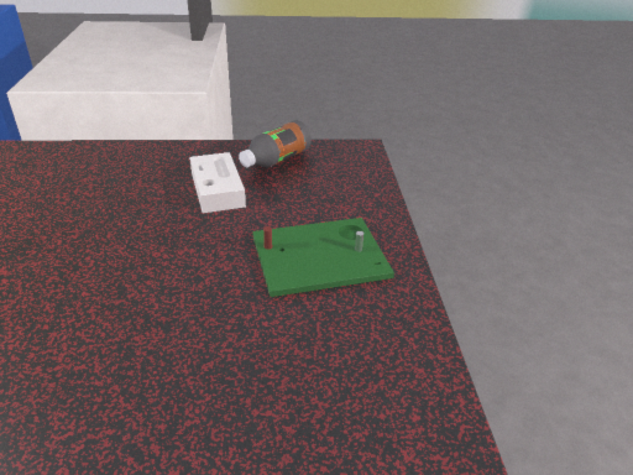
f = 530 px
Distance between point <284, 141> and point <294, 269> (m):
0.33
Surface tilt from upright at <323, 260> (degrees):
90
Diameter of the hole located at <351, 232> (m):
0.04
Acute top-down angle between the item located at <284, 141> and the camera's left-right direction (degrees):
48
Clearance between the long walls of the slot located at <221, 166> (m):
0.02
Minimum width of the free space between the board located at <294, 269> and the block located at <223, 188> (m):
0.09
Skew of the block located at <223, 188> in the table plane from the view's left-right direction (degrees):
72
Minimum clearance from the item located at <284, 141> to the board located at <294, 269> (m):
0.19
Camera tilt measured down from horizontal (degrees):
36
